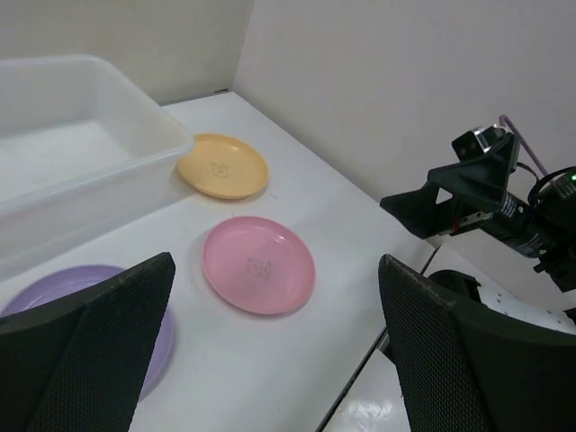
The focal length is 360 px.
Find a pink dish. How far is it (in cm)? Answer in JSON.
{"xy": [258, 265], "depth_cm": 61.3}
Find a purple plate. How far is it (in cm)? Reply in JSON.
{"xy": [65, 283], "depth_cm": 47.0}
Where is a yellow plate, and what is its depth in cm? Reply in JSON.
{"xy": [222, 166], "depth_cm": 76.3}
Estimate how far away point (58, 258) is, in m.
0.497
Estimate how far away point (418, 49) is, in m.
0.710
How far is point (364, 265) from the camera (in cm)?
70.7
